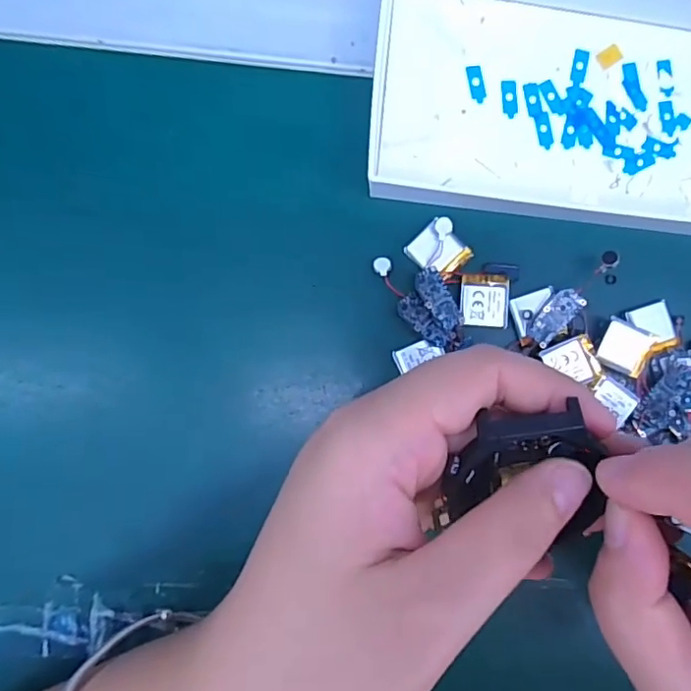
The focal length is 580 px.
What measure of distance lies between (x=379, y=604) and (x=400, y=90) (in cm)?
21.3

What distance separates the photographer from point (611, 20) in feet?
0.818

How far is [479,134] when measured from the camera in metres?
0.255

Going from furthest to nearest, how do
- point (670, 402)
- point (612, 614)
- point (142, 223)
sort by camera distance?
point (142, 223) > point (670, 402) > point (612, 614)

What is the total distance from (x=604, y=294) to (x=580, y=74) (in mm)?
101

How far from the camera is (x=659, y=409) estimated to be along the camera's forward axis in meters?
0.236

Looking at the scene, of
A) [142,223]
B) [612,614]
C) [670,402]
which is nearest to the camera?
[612,614]

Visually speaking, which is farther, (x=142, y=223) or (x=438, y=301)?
(x=142, y=223)

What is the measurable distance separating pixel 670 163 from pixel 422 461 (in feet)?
0.666

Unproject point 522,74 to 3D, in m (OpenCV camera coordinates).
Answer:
(0.081, -0.122, 0.253)

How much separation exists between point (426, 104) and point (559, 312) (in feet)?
0.358

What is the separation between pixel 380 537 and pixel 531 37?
231 millimetres

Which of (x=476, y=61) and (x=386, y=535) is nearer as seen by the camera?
(x=386, y=535)

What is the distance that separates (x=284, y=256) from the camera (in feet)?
1.704

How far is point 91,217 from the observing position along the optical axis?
471mm

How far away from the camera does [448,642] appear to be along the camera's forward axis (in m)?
0.130

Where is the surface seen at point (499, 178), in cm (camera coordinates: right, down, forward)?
(7.1, -7.5, 25.3)

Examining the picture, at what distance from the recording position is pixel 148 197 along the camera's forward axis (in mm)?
477

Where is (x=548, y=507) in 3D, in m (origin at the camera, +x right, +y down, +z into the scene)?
(0.051, 0.041, 0.137)

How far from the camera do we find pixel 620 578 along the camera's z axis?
13.4cm

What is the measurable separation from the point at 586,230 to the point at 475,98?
3.05 inches

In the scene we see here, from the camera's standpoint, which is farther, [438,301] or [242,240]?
[242,240]

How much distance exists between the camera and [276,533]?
15.2 cm
